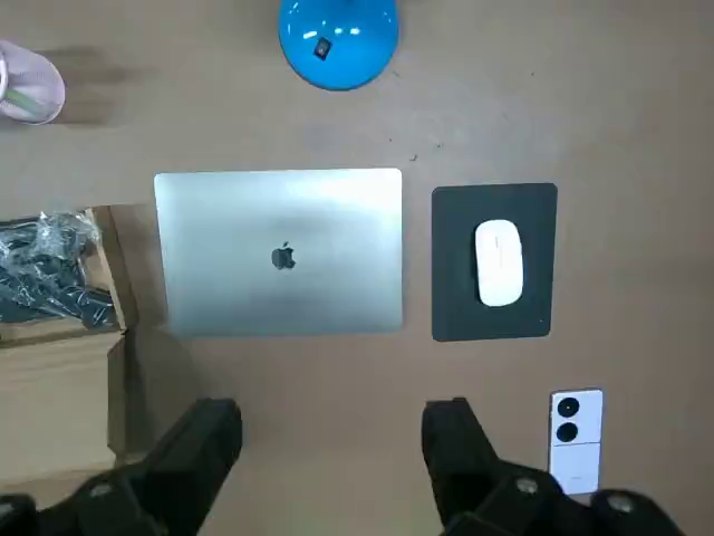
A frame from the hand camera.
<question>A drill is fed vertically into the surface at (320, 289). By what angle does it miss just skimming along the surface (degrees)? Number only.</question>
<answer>90</answer>
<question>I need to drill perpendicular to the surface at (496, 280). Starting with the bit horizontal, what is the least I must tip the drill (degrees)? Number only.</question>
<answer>82</answer>
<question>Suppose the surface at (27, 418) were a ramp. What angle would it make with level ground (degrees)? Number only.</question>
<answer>20</answer>
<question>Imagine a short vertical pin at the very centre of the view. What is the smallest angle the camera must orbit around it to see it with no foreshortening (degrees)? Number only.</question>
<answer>79</answer>
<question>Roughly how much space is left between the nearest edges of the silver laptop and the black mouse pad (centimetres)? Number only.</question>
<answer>4.0</answer>
